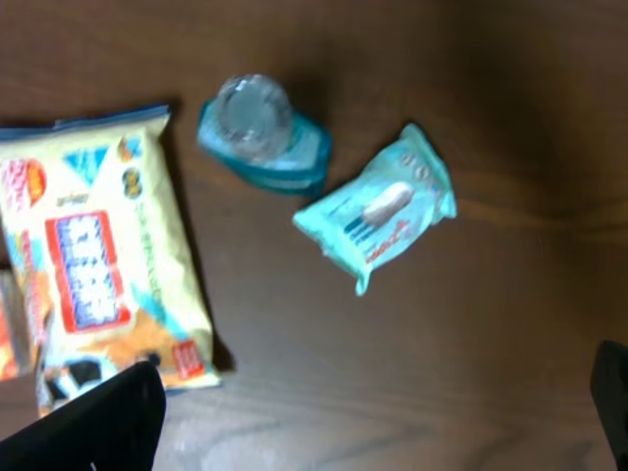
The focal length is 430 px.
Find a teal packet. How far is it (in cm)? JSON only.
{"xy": [366, 221], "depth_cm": 32.7}
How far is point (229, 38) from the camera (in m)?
0.35
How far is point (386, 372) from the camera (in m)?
0.36
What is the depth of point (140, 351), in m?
0.30
